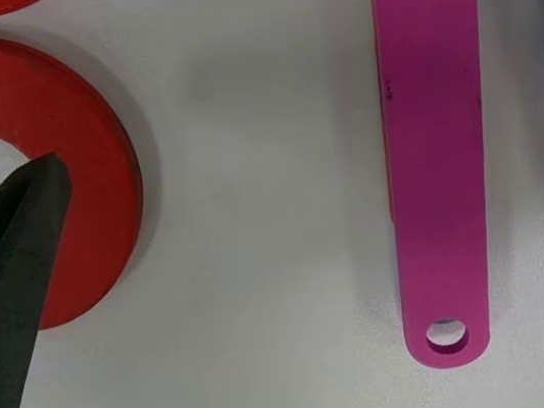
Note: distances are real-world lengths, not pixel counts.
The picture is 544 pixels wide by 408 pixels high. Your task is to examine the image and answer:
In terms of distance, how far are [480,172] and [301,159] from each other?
0.130 feet

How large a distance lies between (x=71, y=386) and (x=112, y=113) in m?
0.078

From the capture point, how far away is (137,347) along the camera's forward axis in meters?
0.173

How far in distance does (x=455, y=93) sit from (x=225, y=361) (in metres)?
0.090

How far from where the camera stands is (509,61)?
140 millimetres

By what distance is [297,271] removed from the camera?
0.162 m

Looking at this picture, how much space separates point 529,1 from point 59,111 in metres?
0.103

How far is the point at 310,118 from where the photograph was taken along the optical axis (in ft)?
0.486

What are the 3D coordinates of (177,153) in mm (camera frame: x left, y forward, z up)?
(22, 154, 12)

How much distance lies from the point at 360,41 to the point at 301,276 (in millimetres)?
58

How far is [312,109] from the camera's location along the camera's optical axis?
0.483 ft

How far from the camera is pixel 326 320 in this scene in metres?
0.166

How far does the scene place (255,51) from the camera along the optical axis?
0.144 metres

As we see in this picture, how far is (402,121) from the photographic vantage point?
0.453 ft

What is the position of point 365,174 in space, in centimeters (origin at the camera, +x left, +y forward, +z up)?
(-2.2, 15.2, 0.7)

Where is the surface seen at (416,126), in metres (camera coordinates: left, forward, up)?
(-0.031, 0.139, 0.016)

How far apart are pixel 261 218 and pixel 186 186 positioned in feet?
0.064

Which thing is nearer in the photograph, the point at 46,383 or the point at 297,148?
the point at 297,148

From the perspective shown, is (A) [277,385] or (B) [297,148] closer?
(B) [297,148]

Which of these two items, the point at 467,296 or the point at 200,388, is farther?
the point at 200,388

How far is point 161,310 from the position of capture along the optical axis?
169mm
